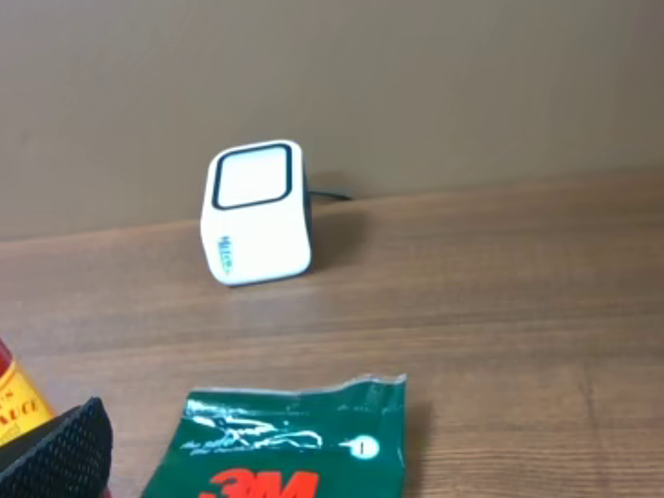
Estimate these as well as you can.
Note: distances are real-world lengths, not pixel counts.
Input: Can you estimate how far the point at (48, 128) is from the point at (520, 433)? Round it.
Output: 58 centimetres
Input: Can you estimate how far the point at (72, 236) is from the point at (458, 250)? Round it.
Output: 46 centimetres
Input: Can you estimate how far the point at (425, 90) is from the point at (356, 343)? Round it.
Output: 28 centimetres
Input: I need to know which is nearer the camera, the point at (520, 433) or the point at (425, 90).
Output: the point at (520, 433)
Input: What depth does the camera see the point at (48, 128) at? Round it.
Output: 66 centimetres
